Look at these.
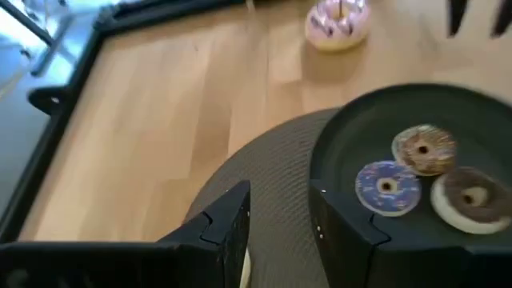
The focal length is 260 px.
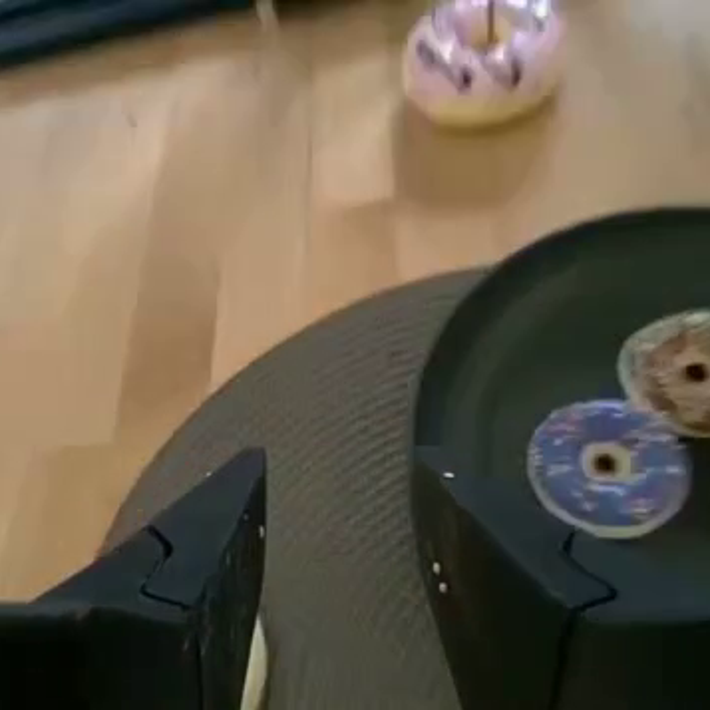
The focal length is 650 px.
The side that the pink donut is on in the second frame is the right.
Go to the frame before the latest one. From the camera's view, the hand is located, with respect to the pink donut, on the left.
